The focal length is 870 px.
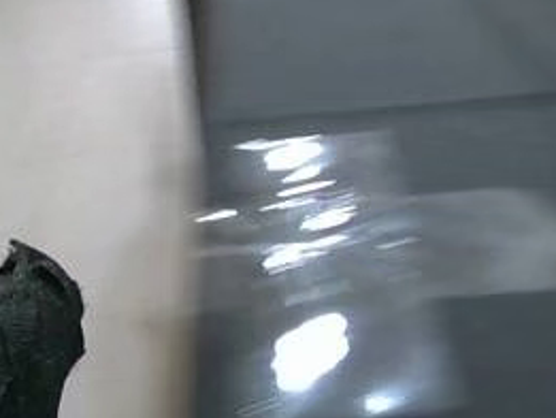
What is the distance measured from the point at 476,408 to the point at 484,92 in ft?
0.601

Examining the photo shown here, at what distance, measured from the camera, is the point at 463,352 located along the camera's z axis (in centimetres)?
23.1

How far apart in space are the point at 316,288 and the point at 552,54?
0.643 feet

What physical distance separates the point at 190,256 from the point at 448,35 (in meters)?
0.192

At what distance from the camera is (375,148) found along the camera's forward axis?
0.328 metres

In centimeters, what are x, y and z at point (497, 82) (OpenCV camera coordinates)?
(9.4, -5.5, 37.1)

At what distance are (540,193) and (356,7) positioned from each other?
0.633 ft

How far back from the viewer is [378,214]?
0.956 feet

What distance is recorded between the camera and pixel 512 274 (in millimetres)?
259

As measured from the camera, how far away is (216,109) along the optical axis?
1.196ft

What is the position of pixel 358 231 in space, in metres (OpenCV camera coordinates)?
(0.027, 0.007, 0.284)

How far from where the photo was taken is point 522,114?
0.345 meters

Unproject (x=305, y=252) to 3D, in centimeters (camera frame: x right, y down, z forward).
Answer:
(0.9, 1.4, 27.6)

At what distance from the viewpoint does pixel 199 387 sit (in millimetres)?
232

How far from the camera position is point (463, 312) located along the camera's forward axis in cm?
24.5

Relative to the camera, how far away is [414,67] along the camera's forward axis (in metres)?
0.388
